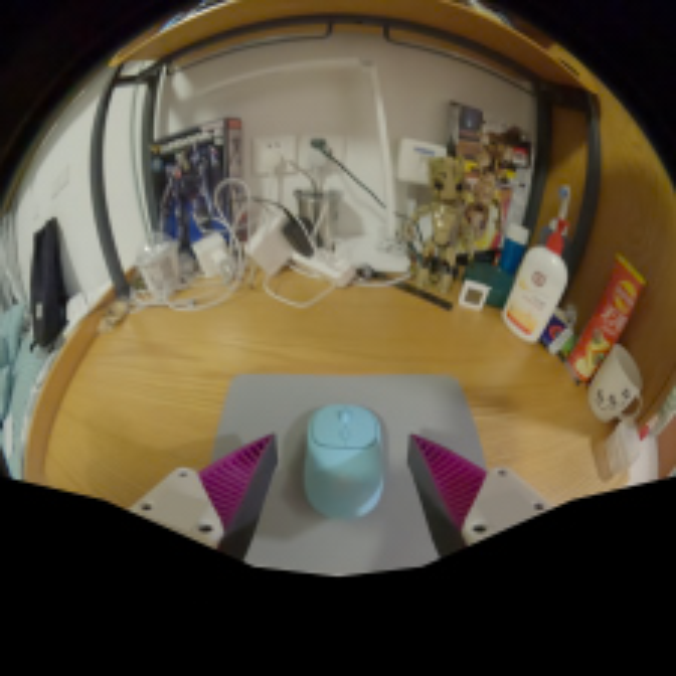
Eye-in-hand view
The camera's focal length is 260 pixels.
In this picture, how far from the camera is point <203, 390>? Round it. Approx. 27cm
how much further is point <242, 176> than point <375, 457> from the cam
Round it. Approx. 26cm
Along the viewing direction, how far away is point <258, 149>? Round it. Approx. 41cm
How far into the scene is point <345, 433>, counting from the camera? Round it. Approx. 20cm
Give the depth of point <487, 173> relative to the camera. Round it. Approx. 37cm
